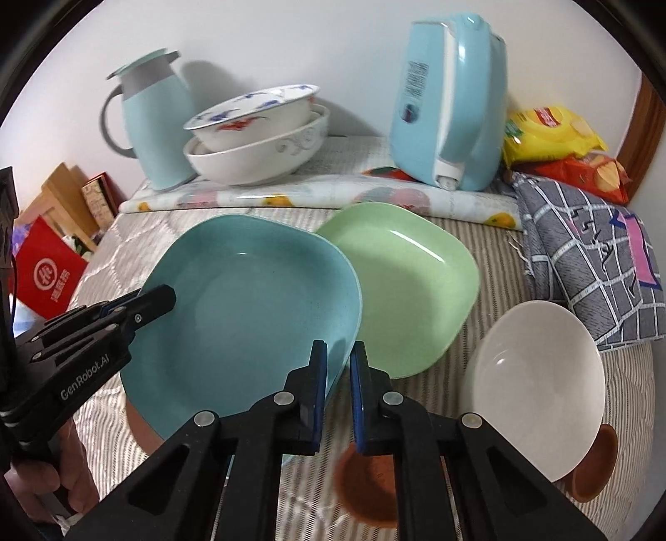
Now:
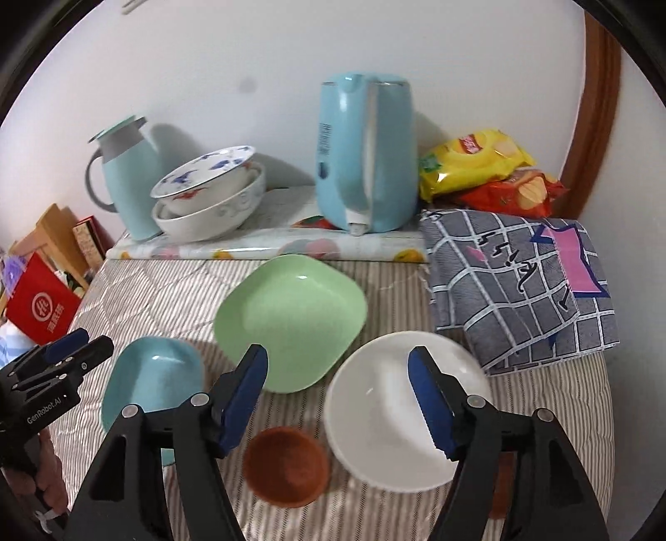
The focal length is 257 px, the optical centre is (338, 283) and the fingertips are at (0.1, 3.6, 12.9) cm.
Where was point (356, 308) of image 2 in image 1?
[467, 273]
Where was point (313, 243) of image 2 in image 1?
[397, 193]
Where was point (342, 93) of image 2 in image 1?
[462, 29]
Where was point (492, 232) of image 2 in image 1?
[581, 207]
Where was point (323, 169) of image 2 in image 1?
[412, 111]
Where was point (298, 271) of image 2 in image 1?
[388, 223]
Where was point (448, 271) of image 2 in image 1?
[553, 240]
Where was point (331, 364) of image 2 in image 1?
[451, 338]
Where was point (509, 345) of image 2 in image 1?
[613, 323]
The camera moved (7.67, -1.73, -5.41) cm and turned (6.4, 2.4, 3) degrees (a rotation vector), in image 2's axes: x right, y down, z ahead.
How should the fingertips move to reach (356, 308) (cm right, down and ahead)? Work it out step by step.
Match in image 1: (467, 273)
Lens distortion: too large to triangulate
Estimated depth ~ 25.5 cm
Right of the camera = (x - centre x) * depth / focal length = (356 - 338) * 25.5 / 257 = 1.8 cm
Down from the camera = (y - centre y) * depth / focal length = (308 - 283) * 25.5 / 257 = 2.5 cm
Offset = (right, down, depth) - fingertips = (1.8, 2.5, 25.5) - (0.1, 3.6, 12.9) = (1.7, -1.1, 12.6) cm
Between the fingers? no
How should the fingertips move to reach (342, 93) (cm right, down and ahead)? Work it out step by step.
Match in image 1: (462, 29)
Lens distortion: too large to triangulate
Estimated depth ~ 18.0 cm
Right of the camera ~ 0.3 cm
Down from the camera ~ -16.8 cm
Offset = (right, down, depth) - fingertips = (0.3, -16.8, 18.0) - (0.1, 3.6, 12.9) = (0.2, -20.4, 5.1) cm
Between the fingers? no
